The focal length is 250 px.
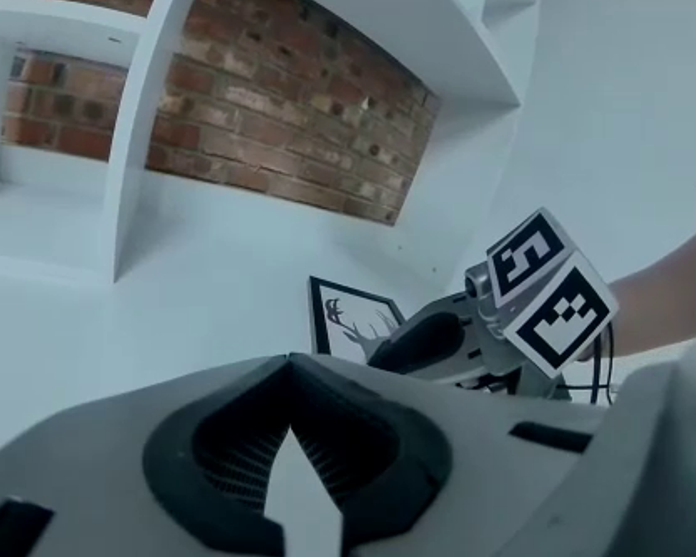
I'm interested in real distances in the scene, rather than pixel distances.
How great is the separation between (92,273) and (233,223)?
1.024ft

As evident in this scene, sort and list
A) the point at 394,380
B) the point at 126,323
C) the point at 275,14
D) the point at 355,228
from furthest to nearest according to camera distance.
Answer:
the point at 355,228 > the point at 275,14 > the point at 126,323 > the point at 394,380

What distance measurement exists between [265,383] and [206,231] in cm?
40.0

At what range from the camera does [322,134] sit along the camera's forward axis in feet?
1.870

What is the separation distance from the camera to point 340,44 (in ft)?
1.507

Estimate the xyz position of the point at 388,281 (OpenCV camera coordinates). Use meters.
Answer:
(0.088, 0.008, 0.554)

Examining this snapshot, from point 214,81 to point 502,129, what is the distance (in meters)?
0.688

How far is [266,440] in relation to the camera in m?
0.089

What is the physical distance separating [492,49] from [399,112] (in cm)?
36.5

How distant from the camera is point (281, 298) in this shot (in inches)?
13.12

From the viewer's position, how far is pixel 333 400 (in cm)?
8.1

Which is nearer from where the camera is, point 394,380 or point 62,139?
point 394,380

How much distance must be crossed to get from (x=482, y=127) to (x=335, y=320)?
0.630m

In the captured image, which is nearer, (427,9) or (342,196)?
(427,9)

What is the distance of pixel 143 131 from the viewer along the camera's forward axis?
0.650 feet

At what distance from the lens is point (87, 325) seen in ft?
0.487

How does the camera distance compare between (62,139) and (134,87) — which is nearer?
(134,87)

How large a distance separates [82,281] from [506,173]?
806 millimetres

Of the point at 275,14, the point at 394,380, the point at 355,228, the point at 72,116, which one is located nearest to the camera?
the point at 394,380

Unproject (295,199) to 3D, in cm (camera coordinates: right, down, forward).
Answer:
(-13.4, -20.5, 62.8)

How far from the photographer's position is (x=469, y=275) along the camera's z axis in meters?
0.209

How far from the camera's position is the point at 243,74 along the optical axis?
38.1 cm

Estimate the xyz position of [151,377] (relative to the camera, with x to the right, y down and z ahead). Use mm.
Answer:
(-143, 83, 156)
